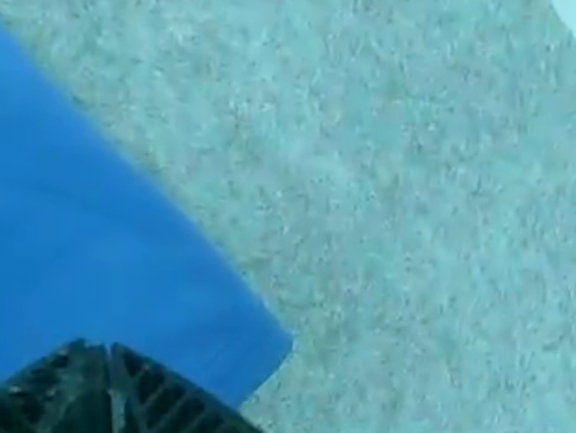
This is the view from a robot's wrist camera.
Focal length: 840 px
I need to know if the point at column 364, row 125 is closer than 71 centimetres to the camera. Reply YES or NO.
YES
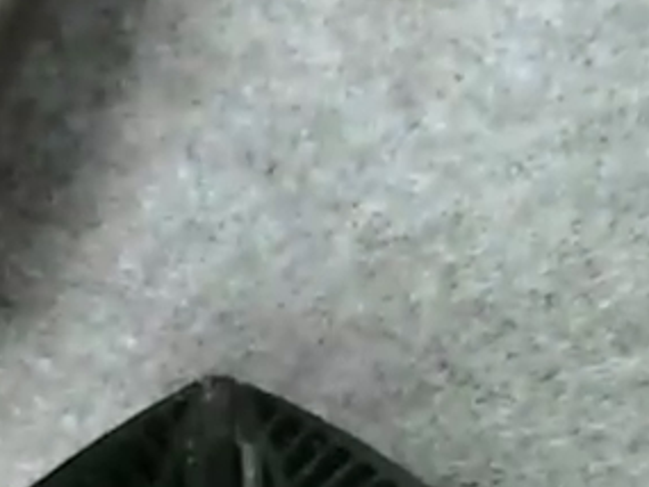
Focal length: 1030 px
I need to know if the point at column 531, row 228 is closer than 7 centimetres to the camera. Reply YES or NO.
NO
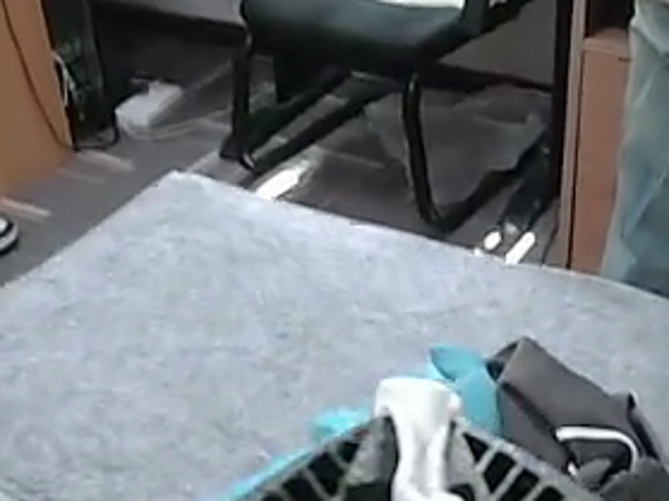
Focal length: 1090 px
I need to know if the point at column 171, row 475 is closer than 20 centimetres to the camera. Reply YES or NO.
NO
